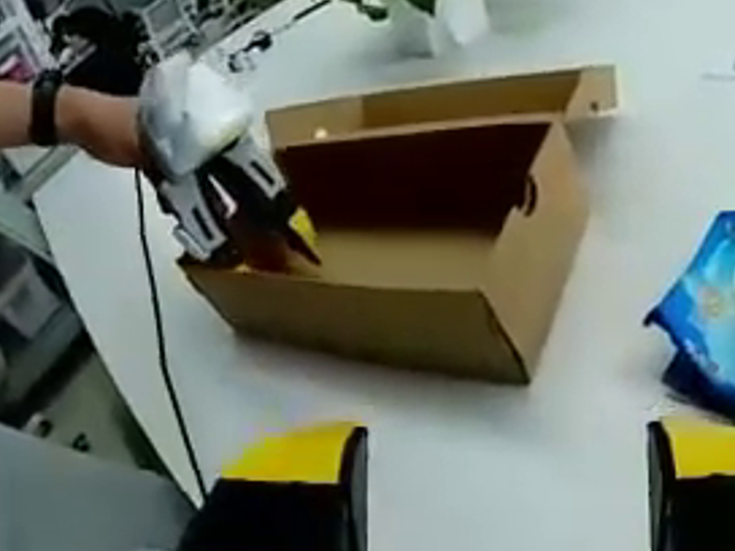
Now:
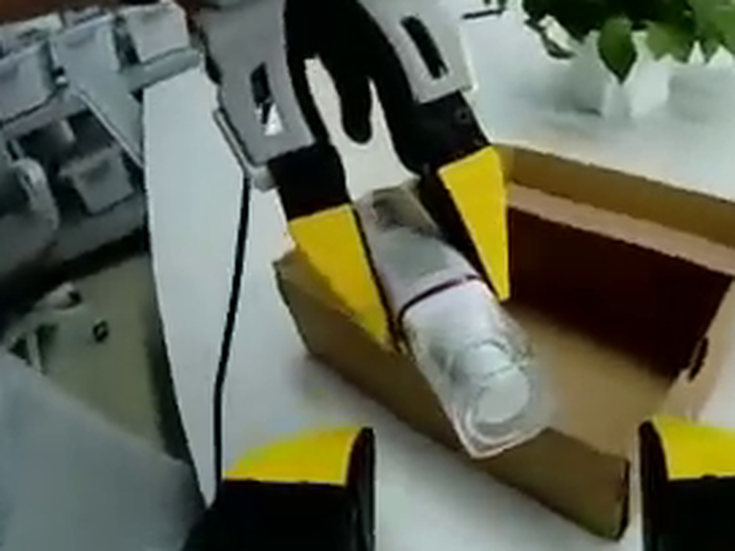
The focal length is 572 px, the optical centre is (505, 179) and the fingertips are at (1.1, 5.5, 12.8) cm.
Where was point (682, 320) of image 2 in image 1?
[514, 175]
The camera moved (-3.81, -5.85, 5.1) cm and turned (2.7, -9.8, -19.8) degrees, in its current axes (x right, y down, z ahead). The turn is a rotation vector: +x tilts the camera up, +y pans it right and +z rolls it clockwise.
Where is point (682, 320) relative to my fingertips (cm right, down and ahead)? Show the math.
Same point in image 1: (514, 175)
Lens distortion: too large to triangulate
Estimated depth ≈ 37.0 cm
Right of the camera ≈ 12.1 cm
Down from the camera ≈ 9.6 cm
Offset = (right, down, depth) − fingertips = (12.1, 9.6, 37.0) − (1.1, 5.5, 12.8) = (11.0, 4.1, 24.2) cm
Would closing now pinch that exact spot? no
